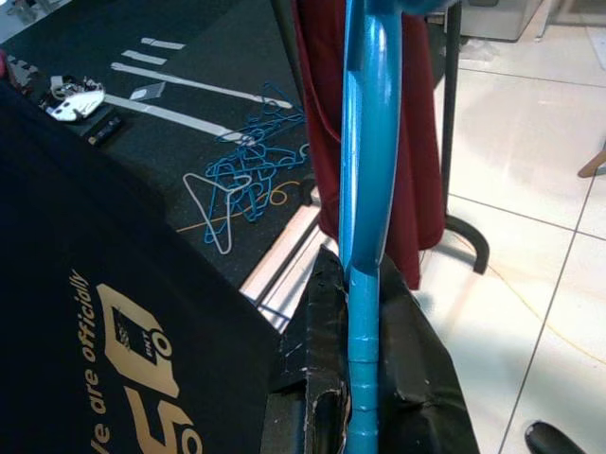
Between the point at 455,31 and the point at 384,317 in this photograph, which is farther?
the point at 455,31

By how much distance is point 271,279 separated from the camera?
97.2 centimetres

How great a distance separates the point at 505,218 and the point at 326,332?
3.306ft

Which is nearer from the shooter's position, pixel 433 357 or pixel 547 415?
pixel 433 357

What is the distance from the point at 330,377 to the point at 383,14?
6.3 cm

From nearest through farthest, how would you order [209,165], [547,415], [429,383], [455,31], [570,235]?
[429,383]
[455,31]
[547,415]
[570,235]
[209,165]

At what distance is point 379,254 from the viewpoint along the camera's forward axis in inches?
2.76

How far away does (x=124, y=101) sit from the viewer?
1644mm

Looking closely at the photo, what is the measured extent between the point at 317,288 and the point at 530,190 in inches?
42.17

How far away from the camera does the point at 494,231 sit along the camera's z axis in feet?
3.060

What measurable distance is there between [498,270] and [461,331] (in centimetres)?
17.6

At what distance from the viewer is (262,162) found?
1.223m

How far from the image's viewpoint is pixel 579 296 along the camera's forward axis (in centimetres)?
80.6

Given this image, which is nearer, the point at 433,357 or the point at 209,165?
the point at 433,357

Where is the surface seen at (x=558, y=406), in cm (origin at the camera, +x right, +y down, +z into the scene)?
(46.4, 33.2, 70.2)

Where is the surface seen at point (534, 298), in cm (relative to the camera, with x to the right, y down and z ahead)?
(49.3, 15.7, 82.2)

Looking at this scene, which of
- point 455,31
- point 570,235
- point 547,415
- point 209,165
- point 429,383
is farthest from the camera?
point 209,165

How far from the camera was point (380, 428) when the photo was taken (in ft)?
0.211

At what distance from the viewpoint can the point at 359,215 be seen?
0.222ft

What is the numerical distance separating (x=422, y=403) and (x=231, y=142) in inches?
52.27

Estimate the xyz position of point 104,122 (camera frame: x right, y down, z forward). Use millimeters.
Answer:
(-767, -395, 1465)

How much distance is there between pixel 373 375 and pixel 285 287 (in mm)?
894

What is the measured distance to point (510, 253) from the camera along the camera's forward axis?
2.926 feet
